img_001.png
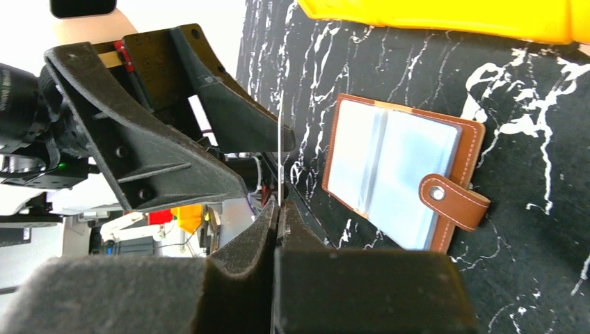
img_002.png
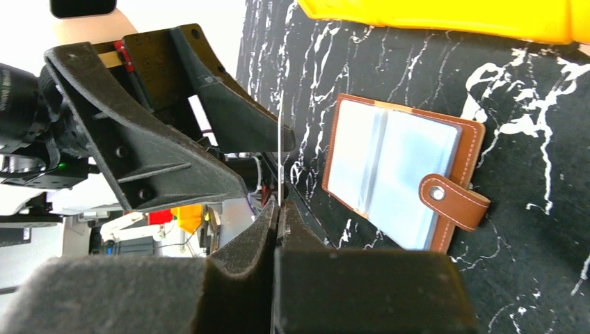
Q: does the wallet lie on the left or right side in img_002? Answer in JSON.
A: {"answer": "right"}
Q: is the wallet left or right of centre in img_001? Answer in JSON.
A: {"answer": "right"}
